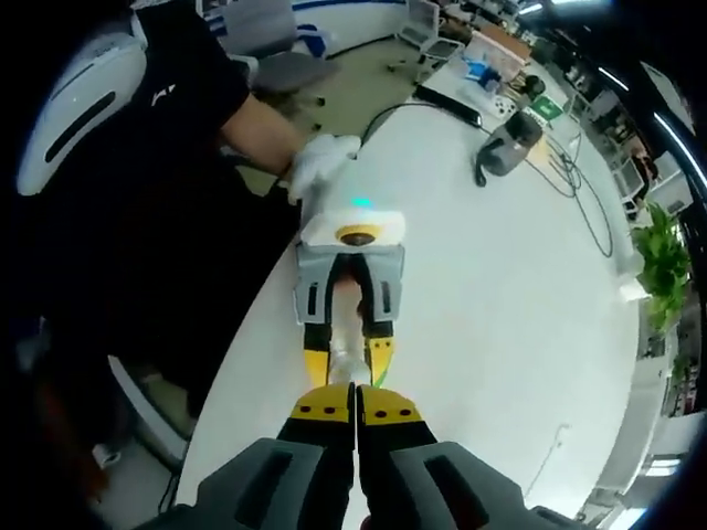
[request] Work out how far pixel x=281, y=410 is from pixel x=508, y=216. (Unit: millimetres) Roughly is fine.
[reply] Around 444 mm
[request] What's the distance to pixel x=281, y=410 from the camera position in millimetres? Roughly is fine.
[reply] Around 202 mm
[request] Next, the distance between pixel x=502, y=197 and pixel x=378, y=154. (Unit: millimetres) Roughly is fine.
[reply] Around 237 mm
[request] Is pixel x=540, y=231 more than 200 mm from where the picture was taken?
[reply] Yes
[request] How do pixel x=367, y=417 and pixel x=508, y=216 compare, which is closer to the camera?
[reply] Pixel x=367, y=417
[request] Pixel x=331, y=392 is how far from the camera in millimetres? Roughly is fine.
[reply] Around 93 mm
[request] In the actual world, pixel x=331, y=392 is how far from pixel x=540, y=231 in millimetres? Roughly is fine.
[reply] Around 477 mm
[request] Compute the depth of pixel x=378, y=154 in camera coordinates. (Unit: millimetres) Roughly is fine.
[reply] Around 324 mm
